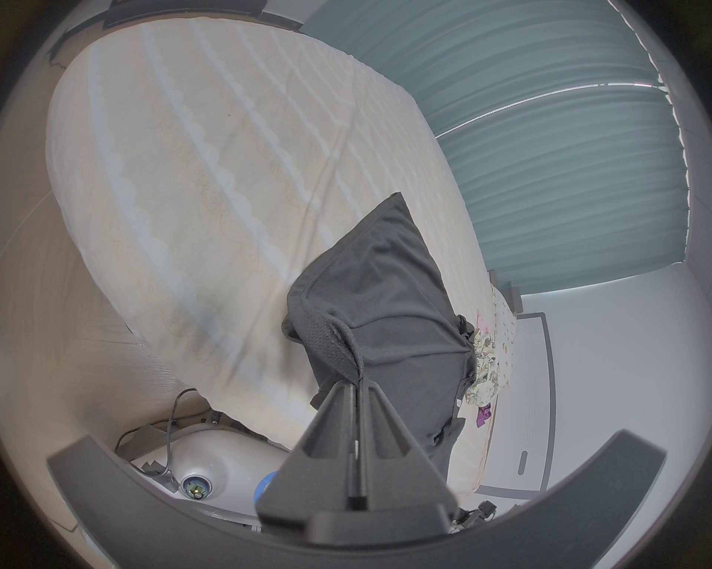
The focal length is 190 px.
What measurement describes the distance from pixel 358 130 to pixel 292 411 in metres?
0.438

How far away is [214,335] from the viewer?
0.120m

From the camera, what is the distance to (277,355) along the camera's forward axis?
0.494 feet

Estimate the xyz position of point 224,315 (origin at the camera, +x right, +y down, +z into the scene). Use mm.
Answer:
(-97, 23, 127)

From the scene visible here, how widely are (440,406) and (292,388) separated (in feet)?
1.203

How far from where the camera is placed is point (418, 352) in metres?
0.296

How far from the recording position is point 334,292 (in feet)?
0.654

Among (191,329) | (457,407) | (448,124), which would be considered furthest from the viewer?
(448,124)

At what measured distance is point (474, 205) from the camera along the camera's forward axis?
1.414 meters

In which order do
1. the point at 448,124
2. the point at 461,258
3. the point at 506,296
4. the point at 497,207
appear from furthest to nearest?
the point at 506,296, the point at 497,207, the point at 448,124, the point at 461,258

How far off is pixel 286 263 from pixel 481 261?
55.46 inches

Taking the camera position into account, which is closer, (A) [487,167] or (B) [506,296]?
(A) [487,167]

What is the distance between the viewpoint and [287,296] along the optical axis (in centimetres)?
16.2

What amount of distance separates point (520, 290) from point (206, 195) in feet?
8.099

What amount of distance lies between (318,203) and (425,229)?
0.324 meters

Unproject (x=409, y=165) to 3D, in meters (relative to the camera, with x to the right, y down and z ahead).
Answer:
(0.148, -0.325, 0.462)

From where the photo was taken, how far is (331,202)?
0.226 metres

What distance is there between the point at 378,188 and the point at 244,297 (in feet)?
0.920

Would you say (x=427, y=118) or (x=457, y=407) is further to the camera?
(x=427, y=118)

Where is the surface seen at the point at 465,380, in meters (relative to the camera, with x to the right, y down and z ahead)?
(0.334, 0.287, 0.493)

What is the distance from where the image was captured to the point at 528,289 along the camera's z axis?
1617mm

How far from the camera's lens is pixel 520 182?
109.6 centimetres

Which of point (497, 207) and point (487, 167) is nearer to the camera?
point (487, 167)
